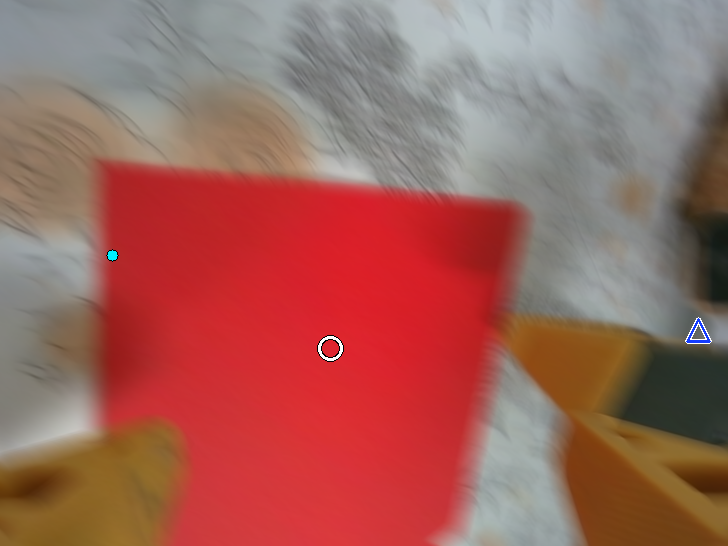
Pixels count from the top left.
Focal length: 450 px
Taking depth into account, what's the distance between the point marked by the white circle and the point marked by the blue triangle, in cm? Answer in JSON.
{"answer_cm": 62.3}

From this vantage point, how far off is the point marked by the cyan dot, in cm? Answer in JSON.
{"answer_cm": 9.8}

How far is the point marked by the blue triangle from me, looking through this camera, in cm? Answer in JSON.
{"answer_cm": 57.8}

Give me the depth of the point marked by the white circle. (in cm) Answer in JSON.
{"answer_cm": 15.4}

